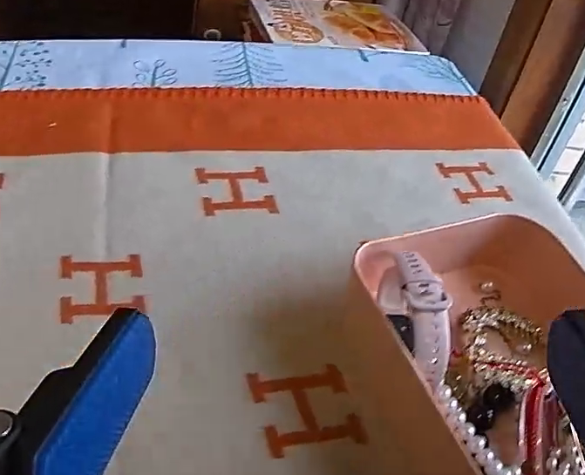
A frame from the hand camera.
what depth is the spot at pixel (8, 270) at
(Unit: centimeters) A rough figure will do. That's 26 cm.
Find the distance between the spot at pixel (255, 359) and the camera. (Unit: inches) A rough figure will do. Somewhere near 10 in.
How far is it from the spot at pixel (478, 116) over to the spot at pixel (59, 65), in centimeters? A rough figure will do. Approximately 36 cm.
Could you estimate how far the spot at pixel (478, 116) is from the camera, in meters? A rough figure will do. The depth is 0.44 m.
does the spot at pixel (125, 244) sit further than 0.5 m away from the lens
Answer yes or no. No
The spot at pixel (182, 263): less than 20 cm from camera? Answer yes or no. No
